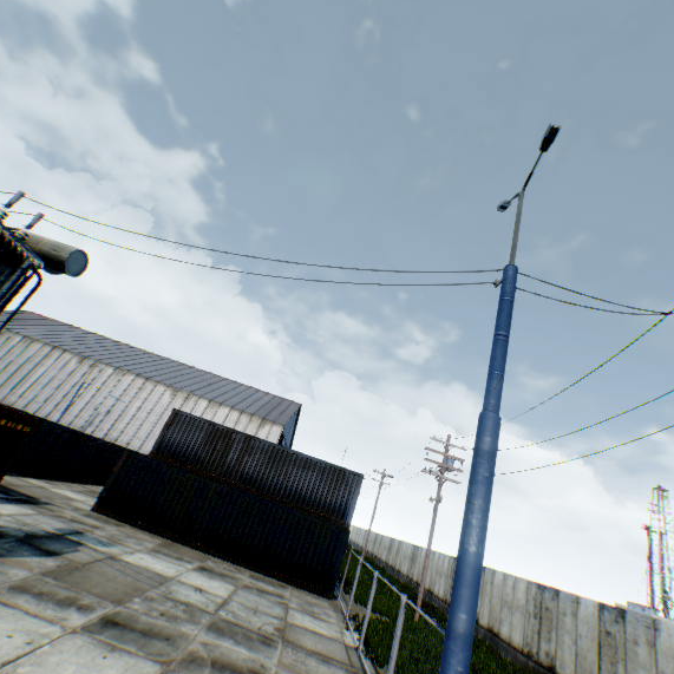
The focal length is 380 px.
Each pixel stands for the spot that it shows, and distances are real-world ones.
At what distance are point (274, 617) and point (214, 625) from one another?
3011 mm

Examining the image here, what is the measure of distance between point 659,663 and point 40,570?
56.5ft

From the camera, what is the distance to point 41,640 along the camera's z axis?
21.5 feet

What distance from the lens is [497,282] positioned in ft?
22.8

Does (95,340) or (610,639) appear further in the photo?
(95,340)

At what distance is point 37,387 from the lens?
154 feet

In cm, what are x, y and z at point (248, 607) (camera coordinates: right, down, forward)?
(-280, 860, 1232)

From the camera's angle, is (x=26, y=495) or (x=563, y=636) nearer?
(x=563, y=636)

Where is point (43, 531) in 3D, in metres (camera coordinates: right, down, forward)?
(-9.47, 6.29, 12.58)

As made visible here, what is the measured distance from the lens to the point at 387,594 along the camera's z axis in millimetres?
24307

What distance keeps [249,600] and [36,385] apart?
47.8 m

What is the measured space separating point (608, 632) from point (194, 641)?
13.9m

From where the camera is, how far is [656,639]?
11.5 metres

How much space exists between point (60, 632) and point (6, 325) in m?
6.83

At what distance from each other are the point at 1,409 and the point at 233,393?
136 feet

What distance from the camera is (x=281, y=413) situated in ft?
172

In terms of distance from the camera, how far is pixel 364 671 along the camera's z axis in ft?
33.9

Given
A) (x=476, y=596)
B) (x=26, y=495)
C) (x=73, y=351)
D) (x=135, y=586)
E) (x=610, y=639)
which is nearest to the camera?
(x=476, y=596)

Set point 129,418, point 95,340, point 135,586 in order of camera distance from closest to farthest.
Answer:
1. point 135,586
2. point 129,418
3. point 95,340

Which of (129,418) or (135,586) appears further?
(129,418)

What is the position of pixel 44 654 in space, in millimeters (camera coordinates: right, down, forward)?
(-4596, 4997, 6180)

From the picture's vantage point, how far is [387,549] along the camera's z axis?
47.6 m

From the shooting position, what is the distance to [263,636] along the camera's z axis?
33.6 feet
